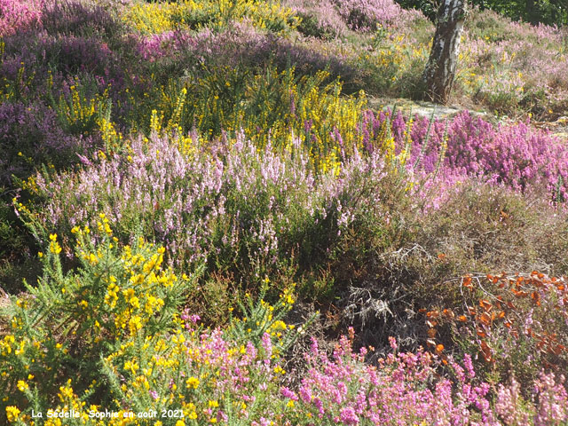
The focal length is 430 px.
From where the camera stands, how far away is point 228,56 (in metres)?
6.42

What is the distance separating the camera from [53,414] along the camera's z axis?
65.3 inches

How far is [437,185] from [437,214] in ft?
1.55

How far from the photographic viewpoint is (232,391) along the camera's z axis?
1.84 metres

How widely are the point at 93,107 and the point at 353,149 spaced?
262 centimetres

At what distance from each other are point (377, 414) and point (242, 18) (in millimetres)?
8870

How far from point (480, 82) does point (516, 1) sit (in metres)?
9.45

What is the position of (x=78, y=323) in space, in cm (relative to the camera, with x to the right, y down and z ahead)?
(-108, 58, 224)

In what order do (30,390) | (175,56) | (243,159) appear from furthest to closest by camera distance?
(175,56), (243,159), (30,390)

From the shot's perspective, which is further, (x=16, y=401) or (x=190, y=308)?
(x=190, y=308)

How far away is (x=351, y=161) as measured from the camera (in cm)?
346

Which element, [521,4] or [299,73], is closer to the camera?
[299,73]

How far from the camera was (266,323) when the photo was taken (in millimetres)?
2201

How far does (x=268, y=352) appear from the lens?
2023mm

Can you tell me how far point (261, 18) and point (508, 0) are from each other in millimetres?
9996

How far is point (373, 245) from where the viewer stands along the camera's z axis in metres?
2.85

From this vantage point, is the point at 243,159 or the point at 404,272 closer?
the point at 404,272

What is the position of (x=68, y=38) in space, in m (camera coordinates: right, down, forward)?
(-3.20, -2.59, 6.34)

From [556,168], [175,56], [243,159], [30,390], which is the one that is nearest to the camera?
[30,390]

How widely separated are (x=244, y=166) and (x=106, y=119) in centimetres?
154

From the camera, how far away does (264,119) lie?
450cm

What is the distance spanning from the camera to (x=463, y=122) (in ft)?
17.2

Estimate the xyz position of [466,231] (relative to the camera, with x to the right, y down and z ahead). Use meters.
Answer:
(1.27, 0.13, 2.97)
